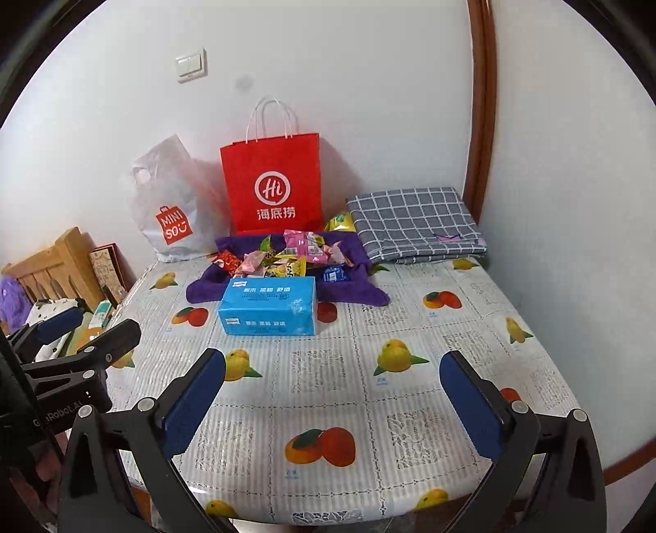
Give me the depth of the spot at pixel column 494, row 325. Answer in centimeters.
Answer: 39.0 centimeters
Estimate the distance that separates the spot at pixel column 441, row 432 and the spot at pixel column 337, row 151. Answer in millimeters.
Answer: 659 millimeters
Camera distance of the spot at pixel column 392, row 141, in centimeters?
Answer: 60.7 centimeters
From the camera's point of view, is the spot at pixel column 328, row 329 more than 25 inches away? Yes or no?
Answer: No
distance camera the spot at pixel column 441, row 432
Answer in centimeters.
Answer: 25.6 centimeters
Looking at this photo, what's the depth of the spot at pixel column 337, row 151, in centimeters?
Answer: 61.6 centimeters
